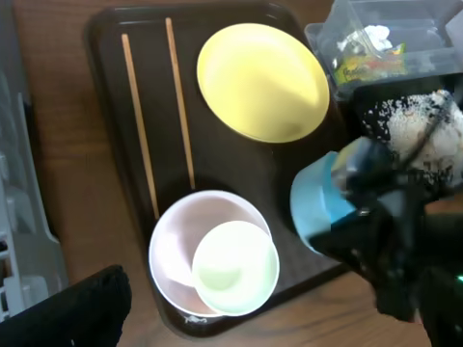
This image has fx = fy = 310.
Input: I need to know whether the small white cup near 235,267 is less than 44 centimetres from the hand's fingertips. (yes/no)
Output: Yes
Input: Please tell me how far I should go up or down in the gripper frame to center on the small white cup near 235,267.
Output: Down by 11.6 centimetres
